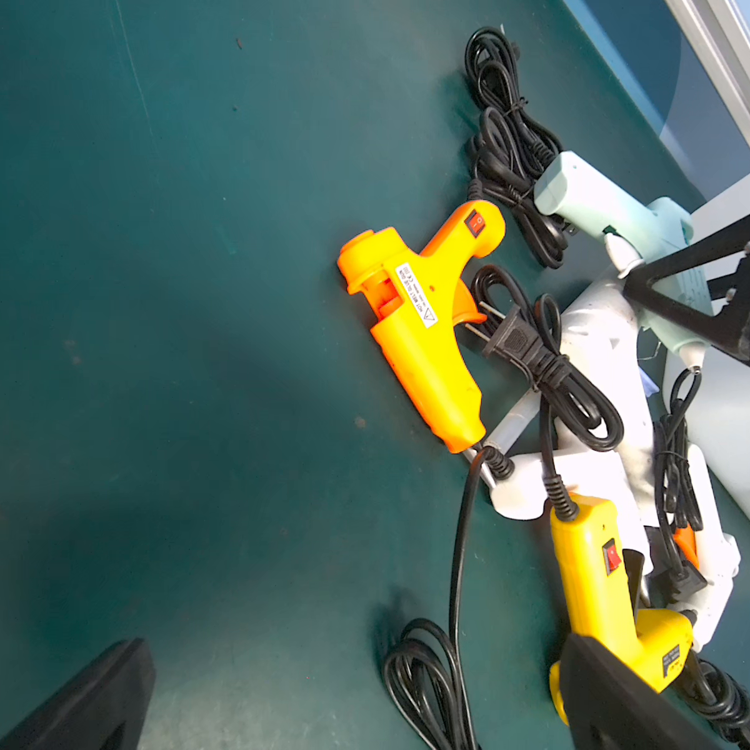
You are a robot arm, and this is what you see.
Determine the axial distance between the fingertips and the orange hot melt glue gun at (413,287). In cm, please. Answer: 11
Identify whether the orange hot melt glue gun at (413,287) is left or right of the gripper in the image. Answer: right
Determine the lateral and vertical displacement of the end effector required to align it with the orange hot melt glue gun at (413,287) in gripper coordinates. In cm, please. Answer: right by 2 / up by 5
